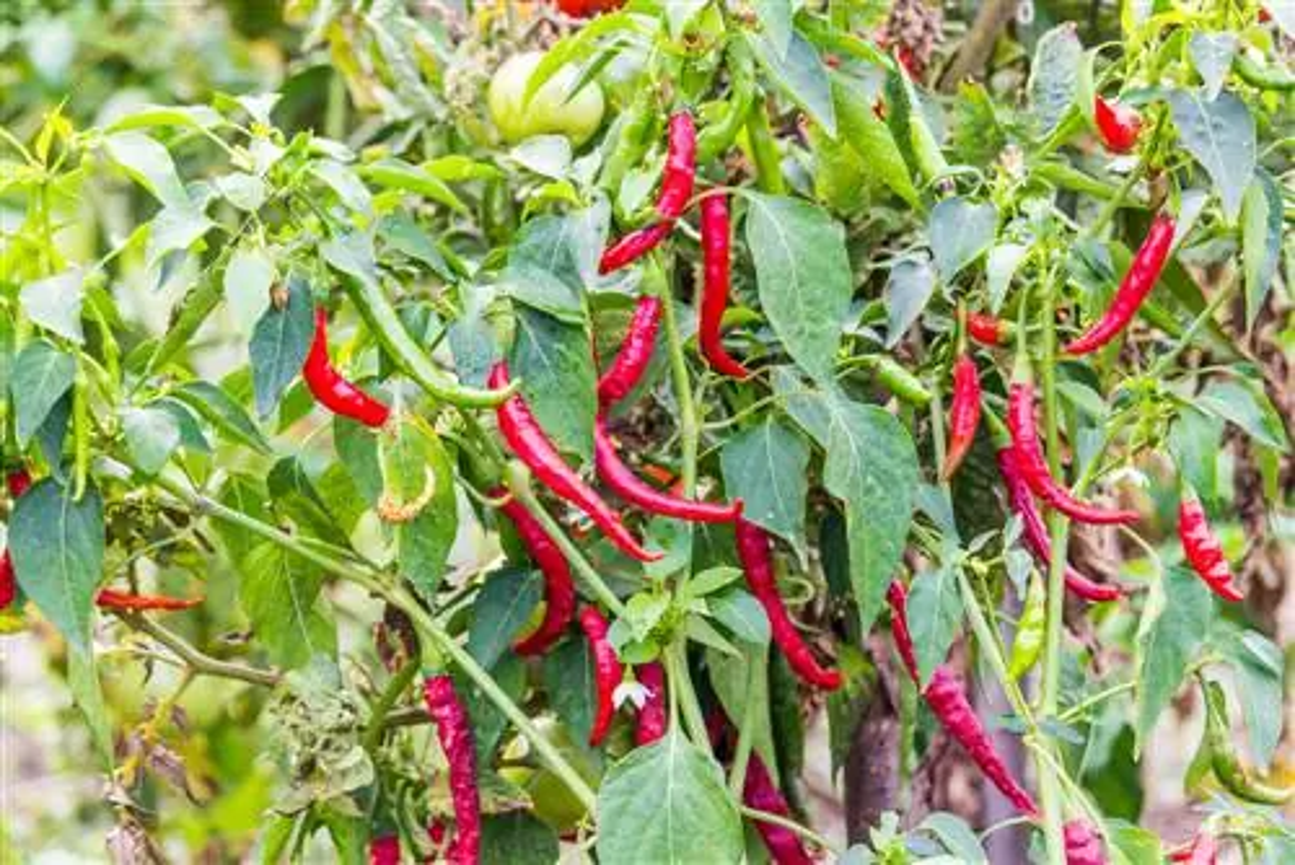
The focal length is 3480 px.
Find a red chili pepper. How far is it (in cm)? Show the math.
Location: (957, 708)
Endpoints: (887, 591), (1026, 814)
Size in pixels = √((1026 − 887)² + (814 − 591)²) = 263 px
True size ≈ 11.1 cm
Depth = focal length × true size / size in pixels = 3480 × 11.1 / 263 = 146.9 cm
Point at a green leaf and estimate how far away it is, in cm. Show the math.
Location: (801, 278)
Endpoints: (780, 198), (827, 379)
Size in pixels = √((827 − 780)² + (379 − 198)²) = 187 px
True size ≈ 7.4 cm
Depth = focal length × true size / size in pixels = 3480 × 7.4 / 187 = 137.7 cm
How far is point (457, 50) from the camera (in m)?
1.822
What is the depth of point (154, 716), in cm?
163.5
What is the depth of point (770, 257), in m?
1.373
